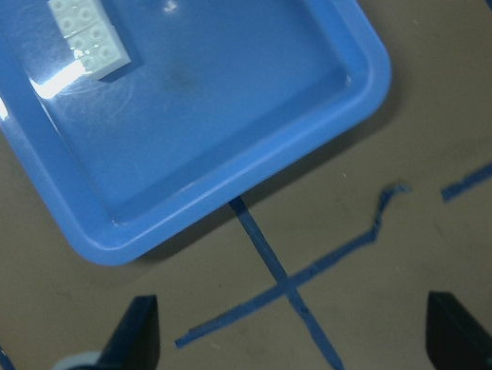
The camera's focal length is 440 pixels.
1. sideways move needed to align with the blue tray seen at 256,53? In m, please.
0.013 m left to line up with the blue tray seen at 256,53.
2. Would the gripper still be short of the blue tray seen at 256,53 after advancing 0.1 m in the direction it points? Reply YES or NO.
YES
